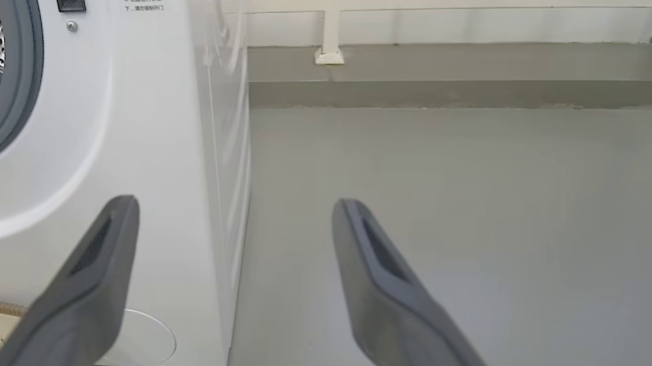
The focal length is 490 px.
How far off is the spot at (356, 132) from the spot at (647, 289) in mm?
Just about 512 mm.
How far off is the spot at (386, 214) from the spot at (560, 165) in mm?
Just about 350 mm.
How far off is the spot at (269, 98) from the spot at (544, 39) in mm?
Just about 649 mm.
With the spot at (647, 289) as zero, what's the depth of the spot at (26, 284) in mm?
Close to -273 mm.
